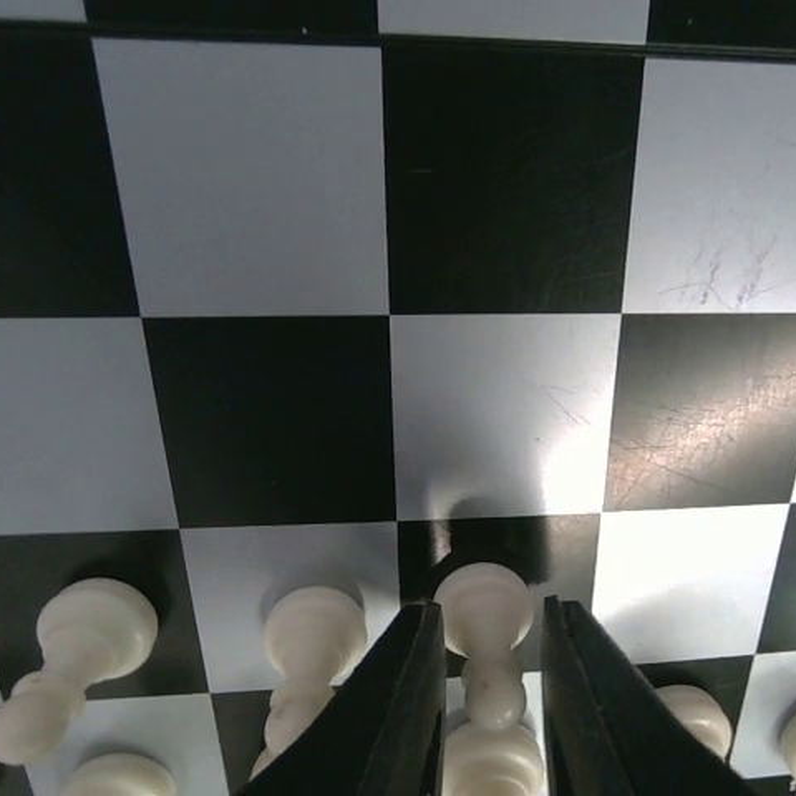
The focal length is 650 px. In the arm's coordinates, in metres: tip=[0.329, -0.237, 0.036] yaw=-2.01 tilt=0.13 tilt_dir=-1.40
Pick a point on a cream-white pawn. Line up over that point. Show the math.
Cream-white pawn: pixel (95, 630)
Going straight down, the gripper lands at: (495, 639)
Error right in the picture ≈ -0.056 m
Error up in the picture ≈ 0.006 m
Picture right, in the arm's axes = (cos(yaw), sin(yaw)) = (cos(-2.01), sin(-2.01)) = (-0.425, -0.905)
Picture up, in the arm's axes = (-sin(yaw), cos(yaw)) = (0.905, -0.425)
Move = error right · picture right + error up · picture up = -0.056 · (-0.425, -0.905) + 0.006 · (0.905, -0.425) = (0.029, 0.048) m
New position = tip + move = (0.329, -0.237) + (0.029, 0.048) = (0.358, -0.189) m
Distance to move = √(0.029² + 0.048²) = 0.056 m
Lined up to begin with (within 0.02 m)? 0.056 ≥ 0.02, so no
